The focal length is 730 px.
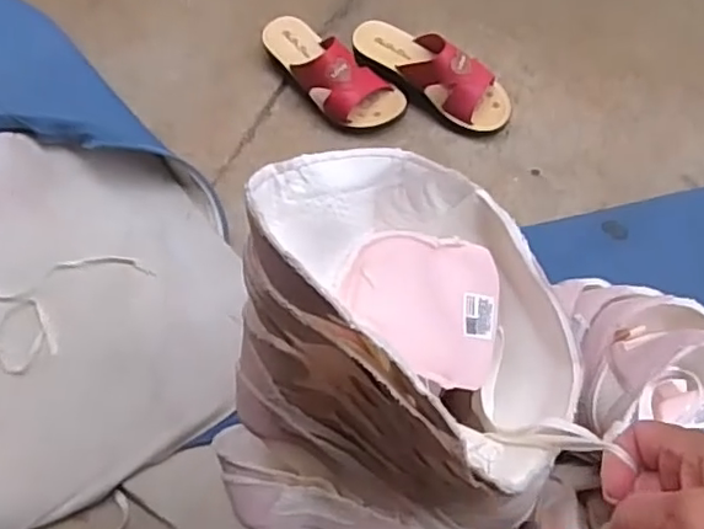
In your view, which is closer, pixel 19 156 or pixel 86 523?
pixel 86 523

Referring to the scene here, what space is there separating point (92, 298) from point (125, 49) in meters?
0.39

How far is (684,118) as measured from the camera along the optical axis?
35.08 inches

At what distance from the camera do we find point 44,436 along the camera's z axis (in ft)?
2.62

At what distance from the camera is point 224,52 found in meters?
0.99

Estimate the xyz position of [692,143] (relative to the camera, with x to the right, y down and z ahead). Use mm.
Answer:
(433, -153, 878)

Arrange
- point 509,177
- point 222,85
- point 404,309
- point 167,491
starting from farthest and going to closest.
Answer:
point 222,85 > point 509,177 > point 167,491 > point 404,309

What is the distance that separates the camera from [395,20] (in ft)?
3.25

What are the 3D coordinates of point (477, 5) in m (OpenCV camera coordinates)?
(0.178, -0.367, 0.987)

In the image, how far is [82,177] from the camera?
0.91 meters

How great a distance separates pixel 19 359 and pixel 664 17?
904 mm

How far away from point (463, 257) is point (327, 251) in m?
0.09

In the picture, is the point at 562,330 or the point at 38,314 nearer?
the point at 562,330

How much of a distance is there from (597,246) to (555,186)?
136 mm

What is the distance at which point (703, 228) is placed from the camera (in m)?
0.76

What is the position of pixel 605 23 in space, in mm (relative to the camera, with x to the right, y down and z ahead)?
(344, -326, 935)

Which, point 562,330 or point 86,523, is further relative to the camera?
point 86,523

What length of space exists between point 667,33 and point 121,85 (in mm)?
744

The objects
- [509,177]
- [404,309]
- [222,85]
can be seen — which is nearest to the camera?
[404,309]

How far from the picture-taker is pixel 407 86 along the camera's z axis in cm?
90.7

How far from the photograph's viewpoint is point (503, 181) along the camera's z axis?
0.88m

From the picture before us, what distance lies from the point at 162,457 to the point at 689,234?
1.984 feet

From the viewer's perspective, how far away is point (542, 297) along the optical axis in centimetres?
42.8
